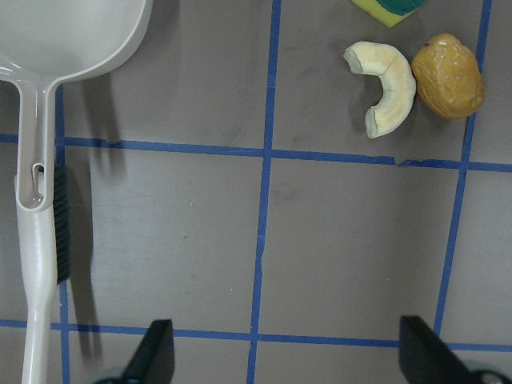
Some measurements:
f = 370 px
### The green-and-yellow sponge chunk sits on which side of the fingers, left or right?
(A) left
(B) right
B

### Up or down relative to the camera picture to get the arm pointing at the green-and-yellow sponge chunk?
(A) up
(B) down
A

### how far forward must the claw go to be level with the green-and-yellow sponge chunk
(A) 8 centimetres
(B) 27 centimetres
(C) 18 centimetres
(D) 12 centimetres
B

